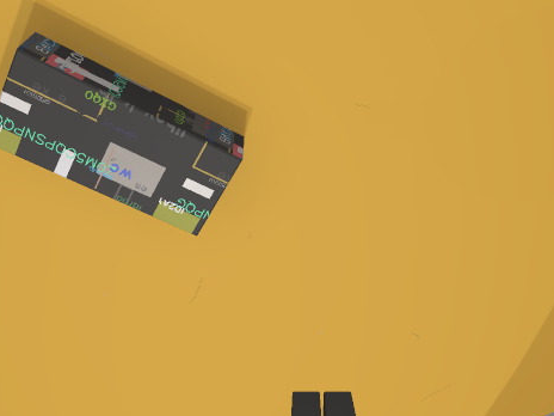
Checking: how far is point (240,65) from my camera right now? Answer in centimeters. Format: JSON
Answer:
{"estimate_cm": 29.1}
Which object lies further away from the lens, the box at (112,134) or point (276,179)? Format: JSON
Answer:
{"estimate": "point (276,179)"}
Distance, the box at (112,134) to point (240,65)? Answer in centimeters. Format: JSON
Answer:
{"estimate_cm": 6.7}
In this image, which is closer: point (484,252) or point (205,84)? Format: JSON
Answer:
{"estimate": "point (205,84)"}
the camera and point (393,24) more than 10 cm apart? Format: JSON
Answer:
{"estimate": true}
